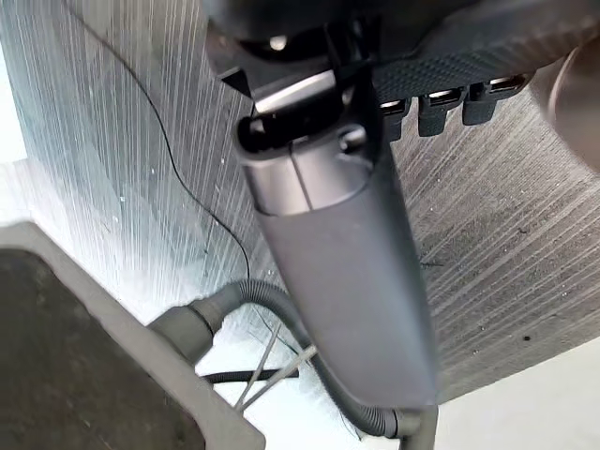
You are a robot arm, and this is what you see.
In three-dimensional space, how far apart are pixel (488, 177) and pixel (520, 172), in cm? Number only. 4.5
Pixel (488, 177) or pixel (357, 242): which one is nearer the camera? pixel (357, 242)
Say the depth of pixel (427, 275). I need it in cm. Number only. 60.7
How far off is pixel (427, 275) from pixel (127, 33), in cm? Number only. 94.3
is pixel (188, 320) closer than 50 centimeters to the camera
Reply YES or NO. YES
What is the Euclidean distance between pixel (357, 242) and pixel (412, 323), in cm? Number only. 2.1
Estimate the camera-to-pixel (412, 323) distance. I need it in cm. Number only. 5.4
